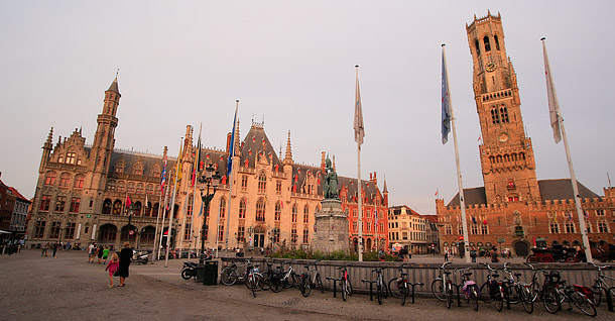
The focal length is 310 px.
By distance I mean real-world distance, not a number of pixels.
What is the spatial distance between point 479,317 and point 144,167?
53969 mm

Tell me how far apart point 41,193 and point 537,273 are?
179 feet

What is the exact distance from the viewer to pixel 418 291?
10.2m

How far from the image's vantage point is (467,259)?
467 inches

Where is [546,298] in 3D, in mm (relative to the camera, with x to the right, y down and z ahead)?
(6517, 3746, 8305)

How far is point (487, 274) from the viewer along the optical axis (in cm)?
943

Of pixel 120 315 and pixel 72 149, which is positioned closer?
pixel 120 315

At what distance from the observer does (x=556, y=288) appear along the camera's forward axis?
8.24 metres

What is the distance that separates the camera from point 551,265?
9156 mm

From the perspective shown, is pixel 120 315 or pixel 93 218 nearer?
pixel 120 315

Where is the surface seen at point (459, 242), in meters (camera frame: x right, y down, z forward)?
(29.06, 15.74, 58.44)

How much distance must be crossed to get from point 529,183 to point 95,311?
64865 millimetres

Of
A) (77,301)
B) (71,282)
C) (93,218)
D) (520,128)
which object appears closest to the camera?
(77,301)

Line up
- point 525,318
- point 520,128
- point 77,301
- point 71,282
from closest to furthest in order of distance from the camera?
point 525,318
point 77,301
point 71,282
point 520,128

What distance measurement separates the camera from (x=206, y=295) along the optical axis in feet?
36.1

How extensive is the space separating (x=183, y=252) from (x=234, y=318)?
33.3 meters

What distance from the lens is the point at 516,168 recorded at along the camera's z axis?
184 ft

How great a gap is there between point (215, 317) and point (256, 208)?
4308 cm

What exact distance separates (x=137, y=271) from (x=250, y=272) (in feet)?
38.6

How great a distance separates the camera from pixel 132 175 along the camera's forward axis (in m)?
48.4

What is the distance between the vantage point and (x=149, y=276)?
646 inches

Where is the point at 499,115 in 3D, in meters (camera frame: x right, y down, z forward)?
(38.30, -8.95, 60.84)

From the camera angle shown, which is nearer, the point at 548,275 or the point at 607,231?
the point at 548,275
